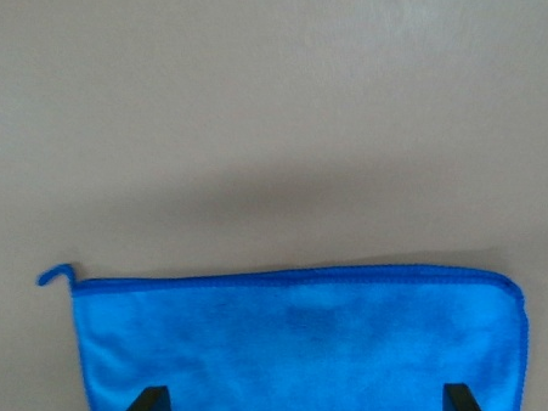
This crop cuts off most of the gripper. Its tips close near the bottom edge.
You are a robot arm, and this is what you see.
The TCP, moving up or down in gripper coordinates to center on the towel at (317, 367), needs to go 0.055 m down.
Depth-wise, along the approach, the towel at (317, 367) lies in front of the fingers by 0.146 m.
